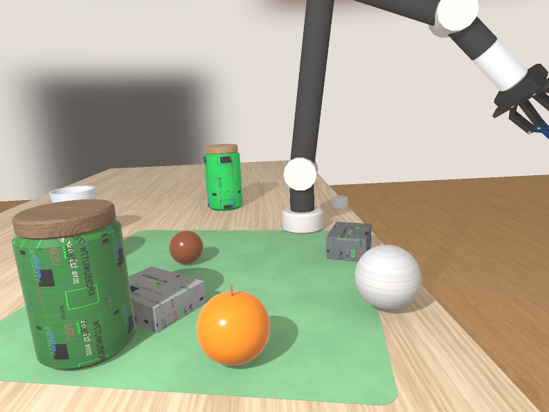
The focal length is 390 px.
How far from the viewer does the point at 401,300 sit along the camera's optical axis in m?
0.374

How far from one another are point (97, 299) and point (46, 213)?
0.268ft

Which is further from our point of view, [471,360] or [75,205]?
[75,205]

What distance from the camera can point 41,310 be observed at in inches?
12.20

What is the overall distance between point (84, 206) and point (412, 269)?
0.308 meters

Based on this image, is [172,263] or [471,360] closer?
[471,360]

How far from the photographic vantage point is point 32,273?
30.2 centimetres

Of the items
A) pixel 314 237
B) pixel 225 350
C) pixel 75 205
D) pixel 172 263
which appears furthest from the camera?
pixel 314 237

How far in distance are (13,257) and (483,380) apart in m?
0.645

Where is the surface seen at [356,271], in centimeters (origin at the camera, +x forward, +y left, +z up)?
(39.9, -8.5, -6.8)

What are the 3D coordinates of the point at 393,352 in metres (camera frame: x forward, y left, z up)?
(0.335, -0.103, -0.126)

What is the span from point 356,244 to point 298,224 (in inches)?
5.64

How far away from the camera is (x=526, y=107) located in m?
0.584

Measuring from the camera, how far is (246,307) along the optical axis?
312 mm

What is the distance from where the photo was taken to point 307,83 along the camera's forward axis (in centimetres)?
60.5

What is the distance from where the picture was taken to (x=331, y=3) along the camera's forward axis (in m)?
0.580

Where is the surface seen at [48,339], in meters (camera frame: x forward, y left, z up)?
(0.316, 0.184, -0.109)

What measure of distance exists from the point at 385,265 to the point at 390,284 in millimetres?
19

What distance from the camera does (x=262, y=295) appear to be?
0.446 metres

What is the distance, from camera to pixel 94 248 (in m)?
0.312

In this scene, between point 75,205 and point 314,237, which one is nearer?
point 75,205

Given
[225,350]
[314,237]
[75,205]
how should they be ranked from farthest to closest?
[314,237], [75,205], [225,350]

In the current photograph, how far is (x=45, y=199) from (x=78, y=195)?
0.503m
